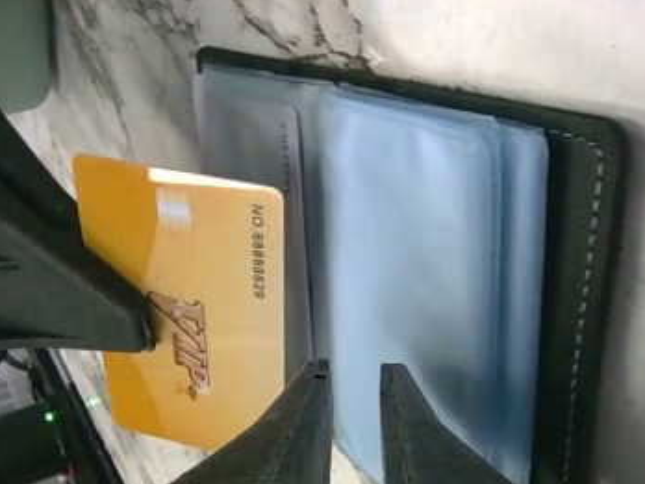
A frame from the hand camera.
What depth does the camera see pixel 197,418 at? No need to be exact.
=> 200 mm.
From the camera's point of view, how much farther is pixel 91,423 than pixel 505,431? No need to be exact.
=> 440 mm.
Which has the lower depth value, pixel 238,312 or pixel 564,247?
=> Pixel 564,247.
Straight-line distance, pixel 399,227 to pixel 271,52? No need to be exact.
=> 77 mm.
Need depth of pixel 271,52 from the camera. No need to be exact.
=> 201 mm.
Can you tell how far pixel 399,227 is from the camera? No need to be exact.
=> 148 mm.
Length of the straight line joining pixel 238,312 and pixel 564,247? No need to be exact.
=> 90 mm.
